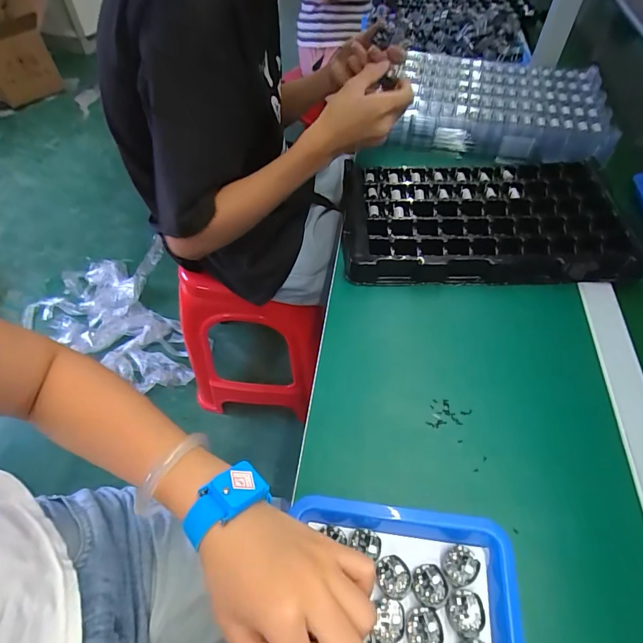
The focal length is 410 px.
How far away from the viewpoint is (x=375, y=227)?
52.9 cm

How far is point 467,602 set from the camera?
0.296 meters

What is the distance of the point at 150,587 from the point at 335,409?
250 mm

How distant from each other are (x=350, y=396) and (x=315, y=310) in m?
0.407

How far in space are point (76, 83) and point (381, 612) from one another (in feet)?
8.662

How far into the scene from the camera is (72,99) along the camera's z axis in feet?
6.638

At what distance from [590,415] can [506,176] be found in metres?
0.345

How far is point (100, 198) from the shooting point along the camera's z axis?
1618 mm

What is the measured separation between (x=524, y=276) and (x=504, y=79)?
1.312ft

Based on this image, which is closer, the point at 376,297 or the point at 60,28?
the point at 376,297

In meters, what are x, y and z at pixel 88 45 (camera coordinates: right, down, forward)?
(-1.165, -1.381, 2.126)

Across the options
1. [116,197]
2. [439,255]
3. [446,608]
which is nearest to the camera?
[446,608]

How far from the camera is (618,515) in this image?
13.36 inches

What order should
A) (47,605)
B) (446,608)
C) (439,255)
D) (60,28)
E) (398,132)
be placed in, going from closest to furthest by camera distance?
(446,608) → (47,605) → (439,255) → (398,132) → (60,28)

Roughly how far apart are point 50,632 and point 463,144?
2.433ft

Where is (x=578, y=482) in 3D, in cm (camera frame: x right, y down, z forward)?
(22.8, 14.2, 35.7)

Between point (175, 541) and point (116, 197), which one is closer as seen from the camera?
point (175, 541)

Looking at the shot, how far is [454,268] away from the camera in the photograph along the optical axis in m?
0.485

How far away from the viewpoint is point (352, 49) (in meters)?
0.583

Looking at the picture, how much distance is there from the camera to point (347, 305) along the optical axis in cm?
48.5

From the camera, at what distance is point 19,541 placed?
34.6 cm

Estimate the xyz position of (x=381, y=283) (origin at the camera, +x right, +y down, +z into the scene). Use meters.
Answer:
(0.072, -0.046, 0.494)

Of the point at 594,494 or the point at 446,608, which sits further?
the point at 594,494
